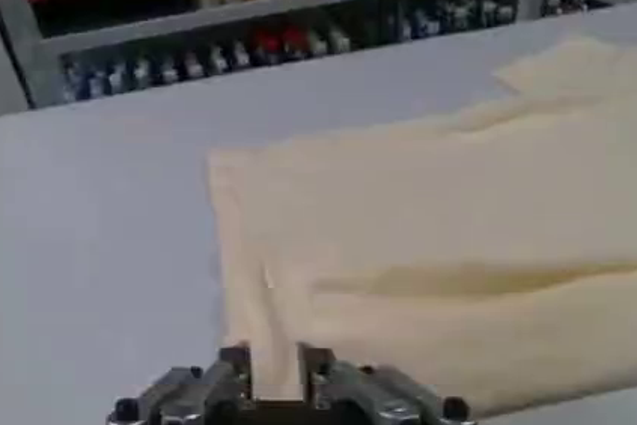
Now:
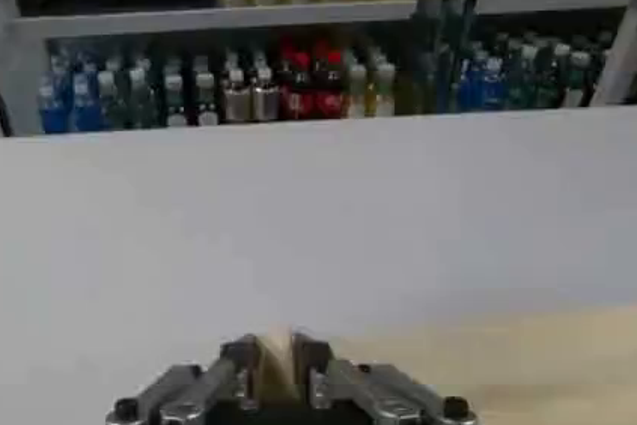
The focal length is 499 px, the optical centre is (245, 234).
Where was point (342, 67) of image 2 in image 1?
[307, 44]
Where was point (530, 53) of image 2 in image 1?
[462, 13]
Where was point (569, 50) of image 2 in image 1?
[497, 7]
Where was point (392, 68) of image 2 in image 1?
[348, 41]
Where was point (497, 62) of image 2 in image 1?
[436, 25]
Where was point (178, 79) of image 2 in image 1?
[173, 72]
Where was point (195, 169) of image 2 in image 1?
[184, 95]
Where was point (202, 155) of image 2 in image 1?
[188, 89]
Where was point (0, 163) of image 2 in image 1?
[72, 108]
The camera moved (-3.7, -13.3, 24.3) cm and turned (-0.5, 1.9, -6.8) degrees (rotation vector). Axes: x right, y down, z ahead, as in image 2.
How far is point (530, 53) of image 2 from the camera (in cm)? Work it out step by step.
Match in image 1: (462, 13)
Lens distortion: small
With the camera's turn undone = (462, 13) rotated by (0.5, -1.9, 6.8) degrees = (468, 37)
Shift in x = 468 - 530 = -62 px
Pixels from centre = 468 - 245 = 223 px
Depth = (focal length · move right - pixels from centre · move ahead) / shift = (499 · (-3.7) - 223 · 24.3) / (-62) = (-1846.3 - 5418.9) / (-62) = -7265.2 / (-62) = 117.2 cm
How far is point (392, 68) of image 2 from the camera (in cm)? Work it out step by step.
Match in image 1: (348, 41)
Lens distortion: small
With the camera's turn undone = (348, 41) rotated by (0.5, -1.9, 6.8) degrees = (353, 50)
Shift in x = 353 - 392 = -39 px
Pixels from centre = 353 - 245 = 108 px
Depth = (focal length · move right - pixels from centre · move ahead) / shift = (499 · (-3.7) - 108 · 24.3) / (-39) = (-1846.3 - 2624.4) / (-39) = -4470.7 / (-39) = 114.6 cm
